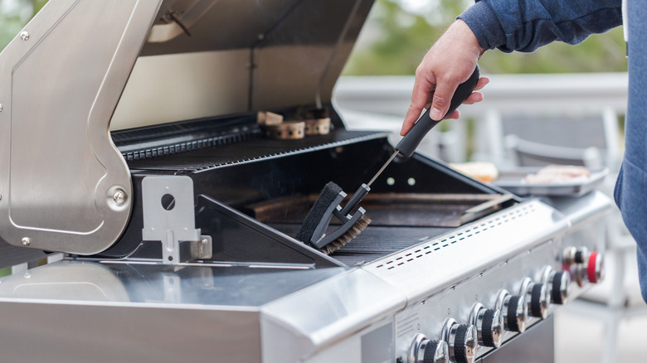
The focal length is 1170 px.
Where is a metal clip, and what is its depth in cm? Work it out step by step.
Location: (172, 219)
Opposite edges: (155, 176), (189, 260)
Apparent span = √((189 − 155)² + (260 − 176)²) = 91 px
Real span ≈ 13.2 cm
Distance from the camera = focal length × real span ÷ apparent span = 1170 × 13.2 ÷ 91 = 169.7 cm
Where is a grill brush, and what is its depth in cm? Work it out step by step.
Location: (337, 193)
Opposite edges: (308, 243), (478, 65)
Apparent span = √((478 − 308)² + (243 − 65)²) = 246 px
Real span ≈ 37.0 cm
Distance from the camera = focal length × real span ÷ apparent span = 1170 × 37.0 ÷ 246 = 176.0 cm
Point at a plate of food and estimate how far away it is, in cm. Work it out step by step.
Location: (551, 180)
Opposite edges: (493, 181), (604, 178)
Apparent span = √((604 − 493)² + (181 − 178)²) = 111 px
Real span ≈ 22.7 cm
Distance from the camera = focal length × real span ÷ apparent span = 1170 × 22.7 ÷ 111 = 239.3 cm
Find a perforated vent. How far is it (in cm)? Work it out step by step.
Location: (454, 238)
Opposite edges: (377, 268), (533, 206)
Apparent span = √((533 − 377)² + (268 − 206)²) = 168 px
Real span ≈ 27.1 cm
Distance from the camera = focal length × real span ÷ apparent span = 1170 × 27.1 ÷ 168 = 188.7 cm
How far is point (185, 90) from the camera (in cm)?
204.4
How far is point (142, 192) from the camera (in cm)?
171.3
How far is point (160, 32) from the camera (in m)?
1.928
